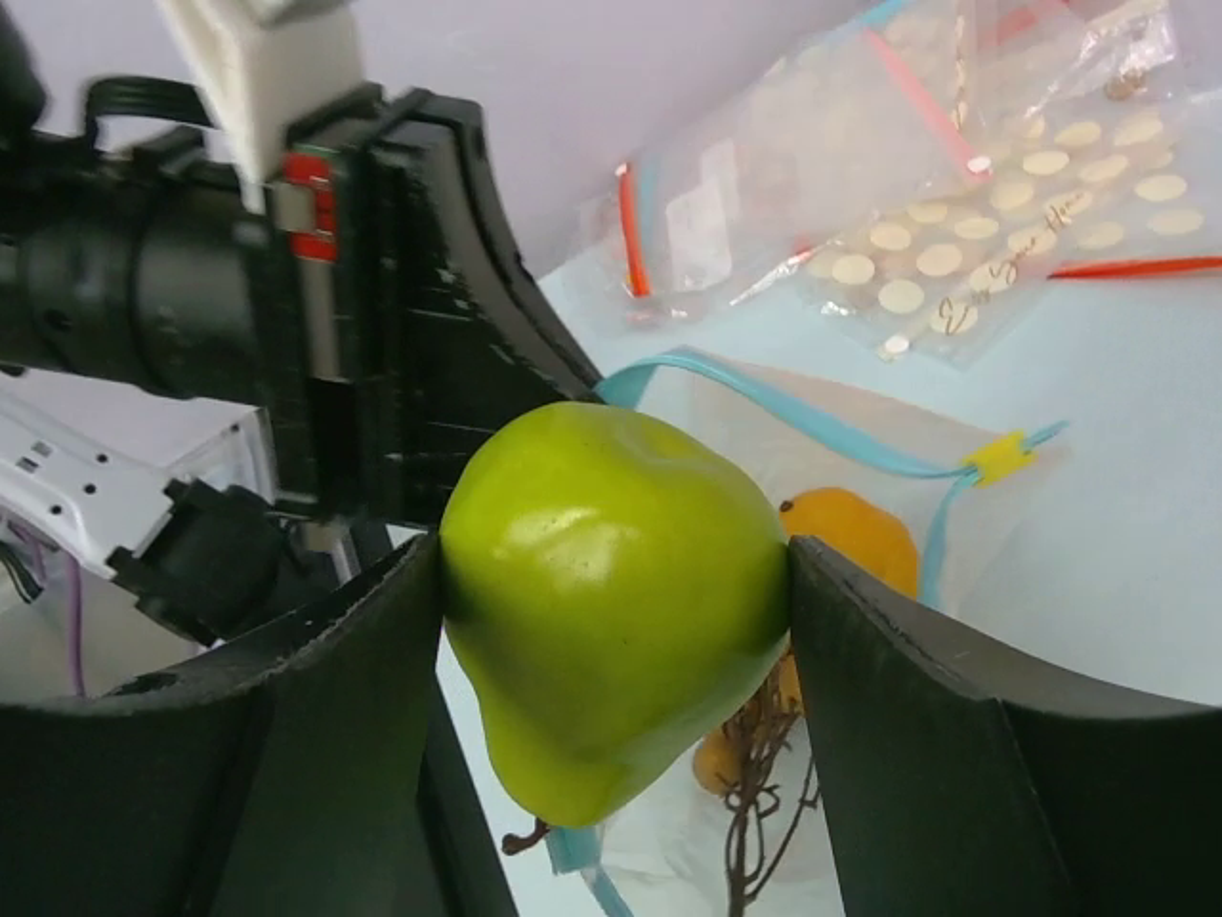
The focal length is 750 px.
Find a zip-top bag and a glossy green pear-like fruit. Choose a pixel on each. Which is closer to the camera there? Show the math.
Zip-top bag: at (982, 533), depth: about 38.8 cm
Glossy green pear-like fruit: at (611, 610), depth: about 12.1 cm
Comparison: 12.1 < 38.8
Closer to the camera: glossy green pear-like fruit
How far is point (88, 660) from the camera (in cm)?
58.8
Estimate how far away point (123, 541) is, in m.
0.399
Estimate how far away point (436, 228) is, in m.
0.152
